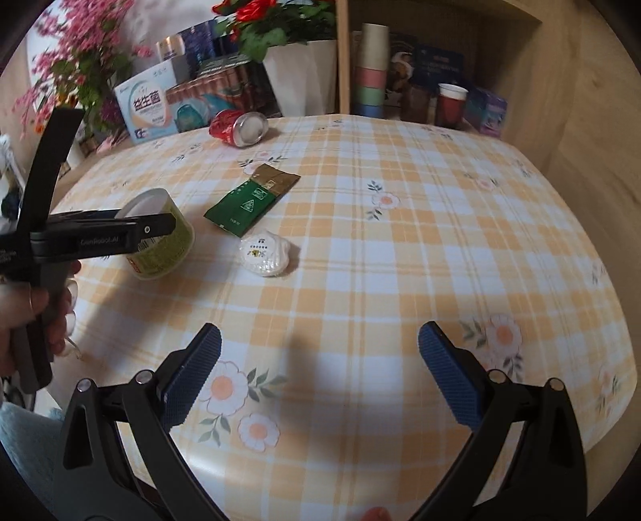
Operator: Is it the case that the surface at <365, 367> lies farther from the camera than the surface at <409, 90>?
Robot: Nope.
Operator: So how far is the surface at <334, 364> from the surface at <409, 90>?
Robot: Approximately 56.5 cm.
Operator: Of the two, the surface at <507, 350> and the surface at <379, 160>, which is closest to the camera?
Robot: The surface at <507, 350>, I think.
